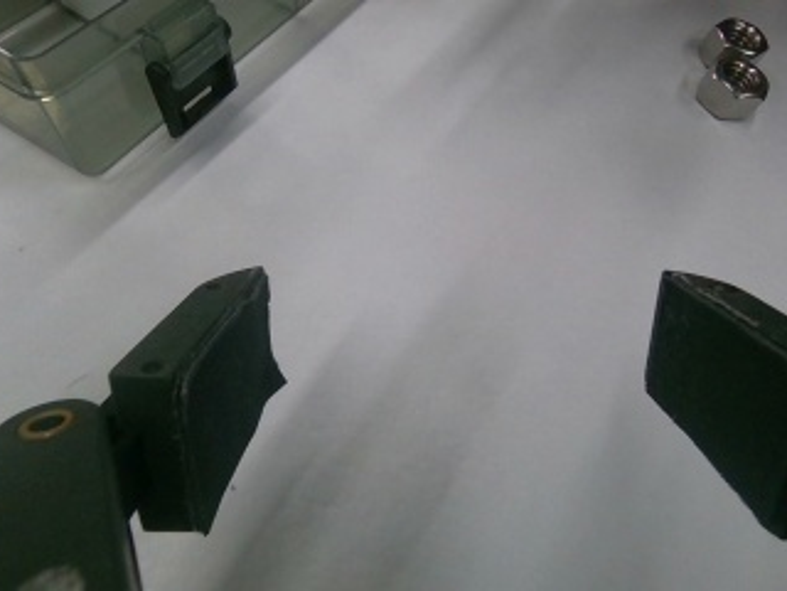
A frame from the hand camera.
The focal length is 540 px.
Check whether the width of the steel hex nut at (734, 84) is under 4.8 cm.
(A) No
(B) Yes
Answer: B
